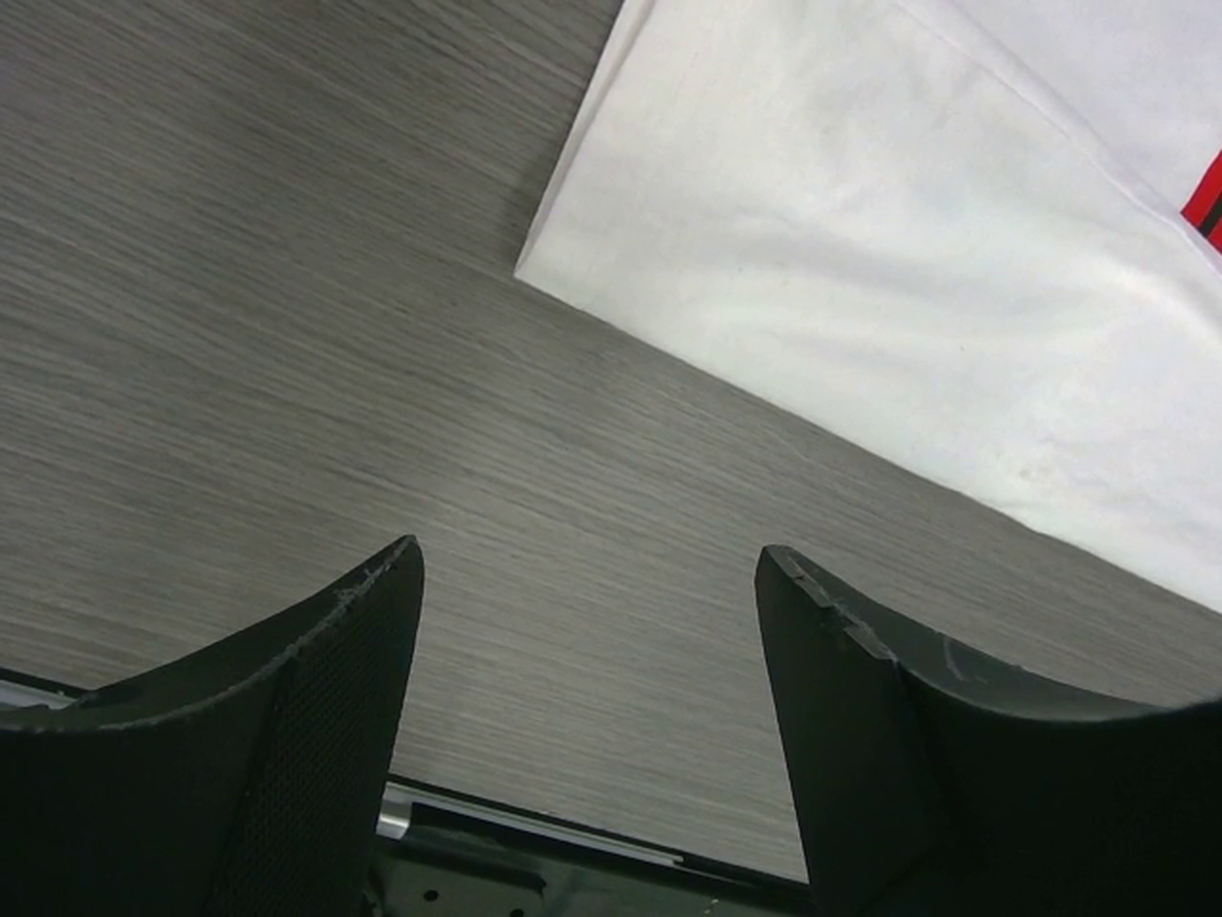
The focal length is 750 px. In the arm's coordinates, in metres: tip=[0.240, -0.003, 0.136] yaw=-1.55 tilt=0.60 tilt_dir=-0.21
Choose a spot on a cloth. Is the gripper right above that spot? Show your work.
Cloth: pixel (850, 209)
Where the gripper would land: (544, 412)
Gap right in the image ~ 0.107 m
Gap up in the image ~ 0.070 m
Image right, in the arm's axes = (cos(yaw), sin(yaw)) = (cos(-1.55), sin(-1.55)) = (0.021, -1.000)
Image up, in the arm's axes = (-sin(yaw), cos(yaw)) = (1.000, 0.021)
Move = gap right * image right + gap up * image up = 0.107 * (0.021, -1.000) + 0.070 * (1.000, 0.021) = (0.072, -0.106) m
Target = tip + move = (0.240, -0.003) + (0.072, -0.106) = (0.312, -0.109) m
Distance to move = sqrt(0.072**2 + (-0.106)**2) = 0.128 m
Lined up (within 0.02 m)? 0.128 >= 0.02, so no
